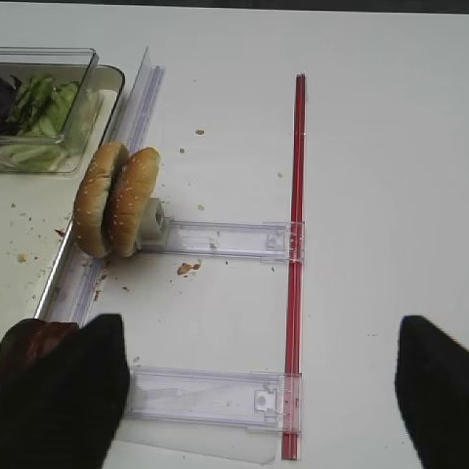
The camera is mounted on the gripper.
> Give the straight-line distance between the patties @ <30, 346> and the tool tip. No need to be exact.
0.22 m
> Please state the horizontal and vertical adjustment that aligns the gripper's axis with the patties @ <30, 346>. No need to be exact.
left: 0.14 m, then down: 0.10 m
